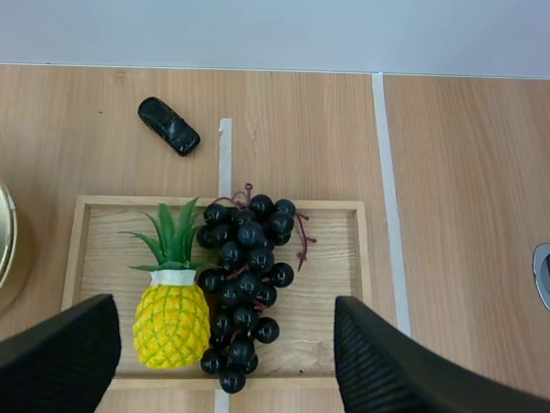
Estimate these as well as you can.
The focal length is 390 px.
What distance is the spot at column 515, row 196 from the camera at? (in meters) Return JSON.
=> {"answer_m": 0.404}
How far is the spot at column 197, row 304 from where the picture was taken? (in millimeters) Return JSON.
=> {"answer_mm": 302}
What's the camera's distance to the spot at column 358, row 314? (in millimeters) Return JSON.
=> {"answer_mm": 100}
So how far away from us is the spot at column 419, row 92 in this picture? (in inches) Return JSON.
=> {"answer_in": 16.9}
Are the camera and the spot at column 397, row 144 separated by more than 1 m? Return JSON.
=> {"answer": false}
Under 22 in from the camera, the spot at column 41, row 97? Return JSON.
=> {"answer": true}
